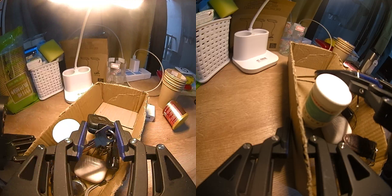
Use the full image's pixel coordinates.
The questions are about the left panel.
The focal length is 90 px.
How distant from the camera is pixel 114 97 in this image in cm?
24.3

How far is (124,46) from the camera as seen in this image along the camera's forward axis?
33.5cm

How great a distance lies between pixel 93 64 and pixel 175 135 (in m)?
0.330

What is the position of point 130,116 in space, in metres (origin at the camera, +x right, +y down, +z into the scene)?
(0.082, 0.048, 0.220)

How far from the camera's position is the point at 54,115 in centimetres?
23.6

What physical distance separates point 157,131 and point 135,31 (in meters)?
0.373

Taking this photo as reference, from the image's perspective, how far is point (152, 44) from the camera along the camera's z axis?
402 mm

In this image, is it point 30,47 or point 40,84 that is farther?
point 30,47

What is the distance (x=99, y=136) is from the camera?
0.106 m

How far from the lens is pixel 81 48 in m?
0.264

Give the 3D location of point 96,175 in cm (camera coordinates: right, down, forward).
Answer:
(-0.3, 12.2, 11.0)

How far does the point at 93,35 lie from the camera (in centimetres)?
31.1

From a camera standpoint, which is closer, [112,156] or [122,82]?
[112,156]

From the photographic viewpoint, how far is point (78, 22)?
28.6 cm

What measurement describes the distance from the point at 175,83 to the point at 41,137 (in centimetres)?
30.5

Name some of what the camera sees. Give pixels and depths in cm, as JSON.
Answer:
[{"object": "small black flashlight", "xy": [113, 159], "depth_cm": 12.1}, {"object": "earbud case", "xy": [90, 170], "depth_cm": 11.4}, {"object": "cardboard box", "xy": [116, 93], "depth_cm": 23.3}, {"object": "red can", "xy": [174, 114], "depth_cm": 16.5}]

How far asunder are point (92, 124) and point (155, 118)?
0.645 feet

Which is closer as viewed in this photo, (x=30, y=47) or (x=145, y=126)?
(x=145, y=126)
